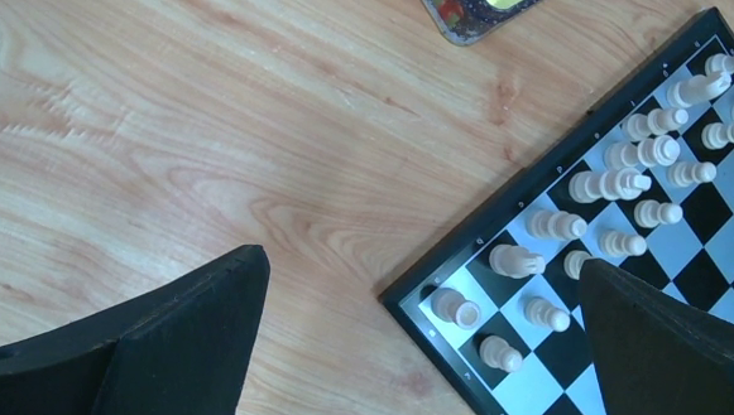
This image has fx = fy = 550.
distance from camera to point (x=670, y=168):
31.0 centimetres
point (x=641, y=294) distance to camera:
10.5 centimetres
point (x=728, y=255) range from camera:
32.0 centimetres
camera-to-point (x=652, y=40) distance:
33.0 centimetres
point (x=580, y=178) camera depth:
29.5 centimetres
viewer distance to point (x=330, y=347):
29.5 centimetres
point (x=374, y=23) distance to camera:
29.9 centimetres
